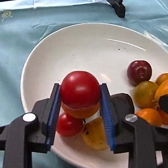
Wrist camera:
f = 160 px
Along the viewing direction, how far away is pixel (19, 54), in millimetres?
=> 254 millimetres, roughly.
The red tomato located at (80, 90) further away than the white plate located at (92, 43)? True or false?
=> False
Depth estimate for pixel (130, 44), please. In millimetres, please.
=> 292 millimetres or so.
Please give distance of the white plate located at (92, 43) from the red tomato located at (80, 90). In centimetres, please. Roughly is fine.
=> The distance is about 19 centimetres.
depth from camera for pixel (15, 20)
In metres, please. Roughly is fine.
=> Around 0.30 metres.
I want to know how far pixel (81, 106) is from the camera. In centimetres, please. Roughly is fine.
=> It's about 11 centimetres away.
